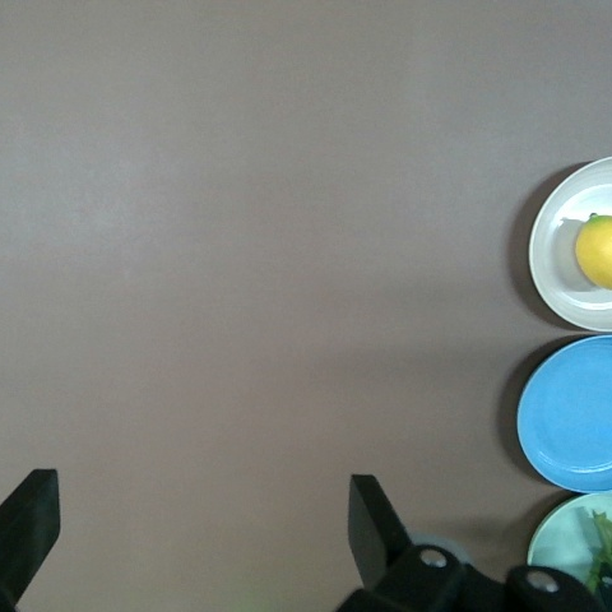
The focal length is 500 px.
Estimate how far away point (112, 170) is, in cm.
57.8
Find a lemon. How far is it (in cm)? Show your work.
Pixel: (607, 245)
Endpoints: (607, 216), (607, 288)
Size in the image = 288 - 216 = 72 px
Real size ≈ 8.3 cm
Depth = focal length · real size / size in the image = 500 · 8.3 / 72 = 57.6 cm
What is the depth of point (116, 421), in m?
0.625
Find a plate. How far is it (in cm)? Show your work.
Pixel: (579, 407)
Endpoints: (578, 341), (578, 491)
Size in the image = 491 - 341 = 150 px
Real size ≈ 19.1 cm
Depth = focal length · real size / size in the image = 500 · 19.1 / 150 = 63.7 cm
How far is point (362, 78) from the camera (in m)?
0.557
